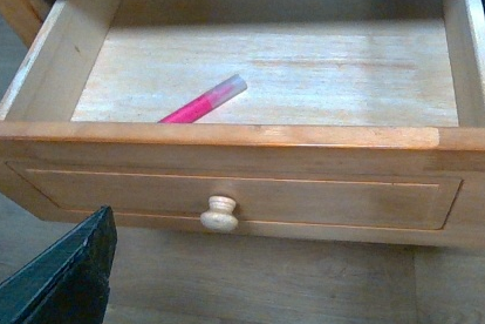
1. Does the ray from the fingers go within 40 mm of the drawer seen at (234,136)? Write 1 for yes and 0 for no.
0
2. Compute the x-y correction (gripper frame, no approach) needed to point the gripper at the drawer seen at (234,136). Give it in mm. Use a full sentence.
Aligning the claw with the drawer seen at (234,136) in the gripper frame takes 21 mm to the left and 64 mm down.
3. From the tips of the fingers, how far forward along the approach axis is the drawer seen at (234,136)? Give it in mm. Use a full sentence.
In the pointing direction, the distance still to close between the jaws and the drawer seen at (234,136) is 131 mm.
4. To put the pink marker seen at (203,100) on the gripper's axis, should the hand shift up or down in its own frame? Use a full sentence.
For pointing at the pink marker seen at (203,100), the required vertical shift in the gripper's frame is down.
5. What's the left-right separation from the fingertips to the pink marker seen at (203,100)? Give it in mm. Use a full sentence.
The left/right displacement of the pink marker seen at (203,100) relative to the tool tip is 55 mm to the left.
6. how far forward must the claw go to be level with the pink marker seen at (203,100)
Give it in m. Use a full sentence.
The forward offset of the pink marker seen at (203,100) from the gripper's fingertips along the gripper's pointing direction is 0.262 m.
